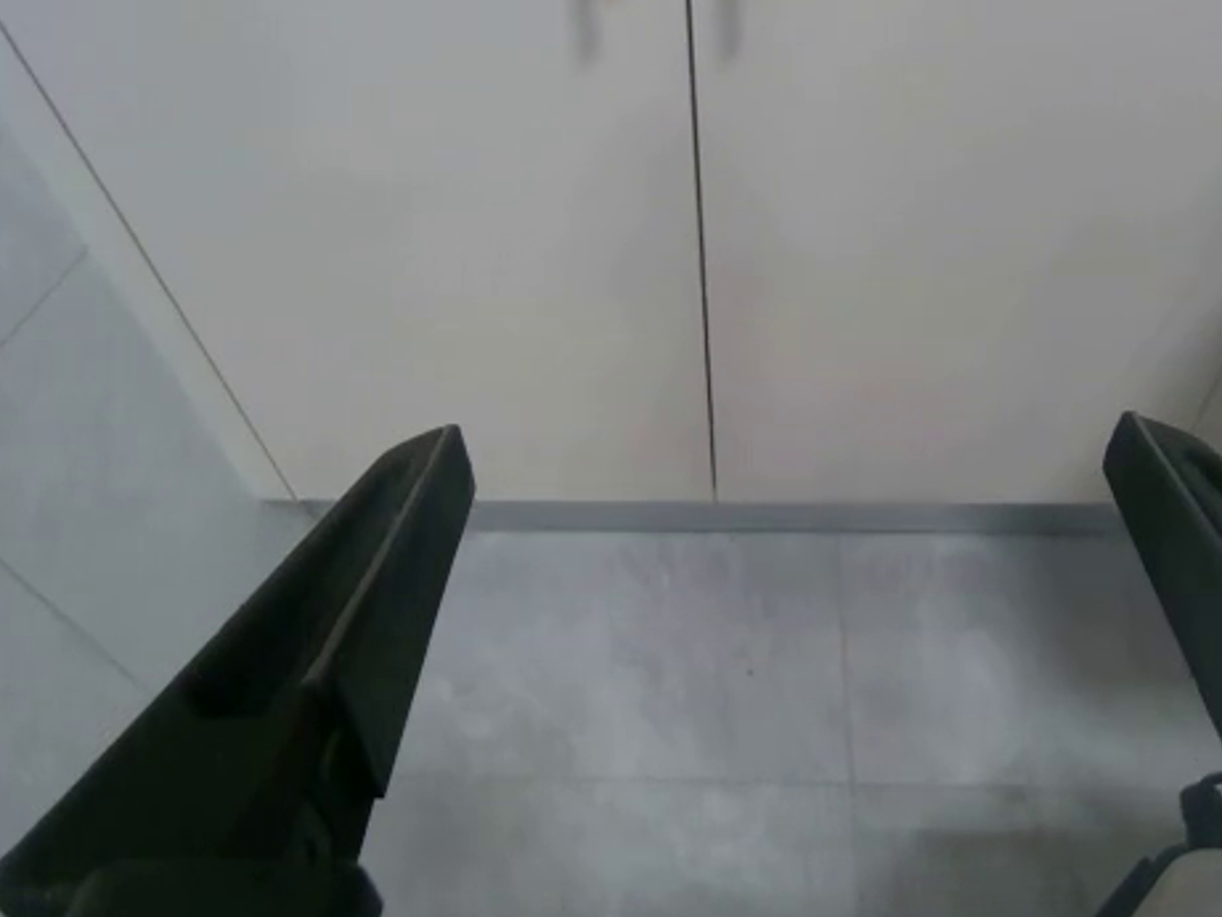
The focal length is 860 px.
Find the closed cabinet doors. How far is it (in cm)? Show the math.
Pixel: (677, 239)
Edge pixels: (120, 250), (698, 250)
Size in pixels = 698 - 120 = 578 px
Actual size ≈ 41.4 cm
Depth = focal length × actual size / size in pixels = 860 × 41.4 / 578 = 61.6 cm
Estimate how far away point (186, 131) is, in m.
0.53
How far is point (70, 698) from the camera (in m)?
0.59
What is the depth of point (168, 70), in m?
0.50
